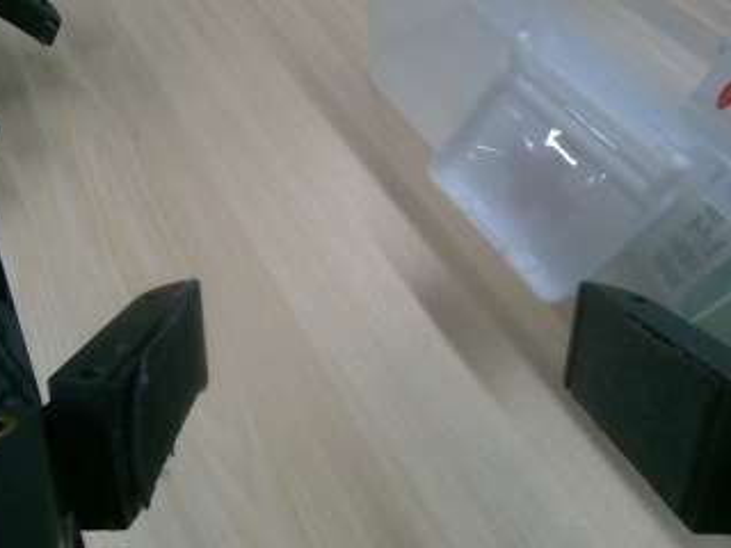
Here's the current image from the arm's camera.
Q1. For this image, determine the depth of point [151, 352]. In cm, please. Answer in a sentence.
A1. Point [151, 352] lies at roughly 7.3 cm from the camera.

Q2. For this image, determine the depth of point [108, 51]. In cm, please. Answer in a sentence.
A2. Point [108, 51] lies at roughly 29.9 cm from the camera.

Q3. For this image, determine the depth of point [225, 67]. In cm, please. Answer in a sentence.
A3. Point [225, 67] lies at roughly 29.0 cm from the camera.

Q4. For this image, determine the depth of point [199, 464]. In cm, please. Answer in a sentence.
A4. Point [199, 464] lies at roughly 19.1 cm from the camera.

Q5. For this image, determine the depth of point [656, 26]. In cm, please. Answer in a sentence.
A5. Point [656, 26] lies at roughly 29.6 cm from the camera.

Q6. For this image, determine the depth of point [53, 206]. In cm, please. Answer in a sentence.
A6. Point [53, 206] lies at roughly 24.7 cm from the camera.

